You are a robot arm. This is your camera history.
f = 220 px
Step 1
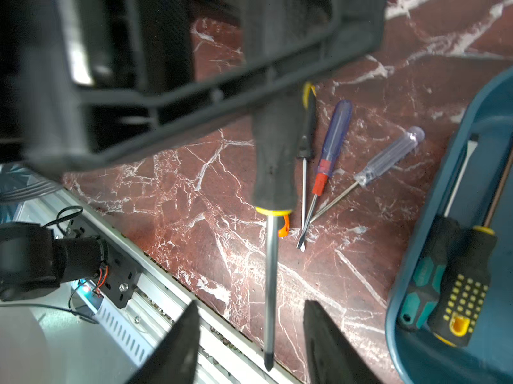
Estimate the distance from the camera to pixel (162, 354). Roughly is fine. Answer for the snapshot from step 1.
about 65 mm
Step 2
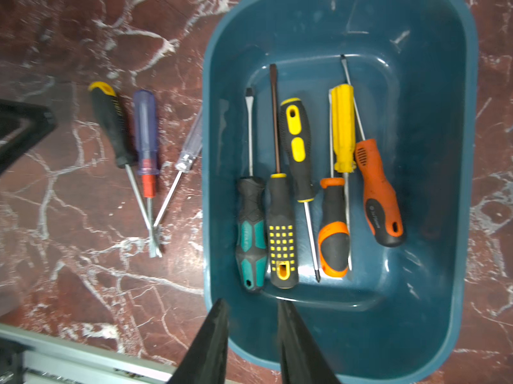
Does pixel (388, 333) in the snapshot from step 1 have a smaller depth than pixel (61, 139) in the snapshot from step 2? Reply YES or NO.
YES
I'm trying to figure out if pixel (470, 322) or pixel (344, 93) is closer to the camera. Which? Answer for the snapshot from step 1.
pixel (470, 322)
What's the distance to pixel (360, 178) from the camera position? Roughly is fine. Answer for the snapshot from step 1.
about 232 mm
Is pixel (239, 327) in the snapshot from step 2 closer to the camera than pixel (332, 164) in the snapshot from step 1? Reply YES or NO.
YES
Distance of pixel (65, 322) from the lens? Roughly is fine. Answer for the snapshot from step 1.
about 385 mm
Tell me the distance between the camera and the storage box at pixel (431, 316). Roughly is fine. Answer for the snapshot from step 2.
about 148 mm
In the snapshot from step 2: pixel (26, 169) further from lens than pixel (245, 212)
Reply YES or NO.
YES
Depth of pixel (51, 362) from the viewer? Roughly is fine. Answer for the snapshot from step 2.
about 281 mm
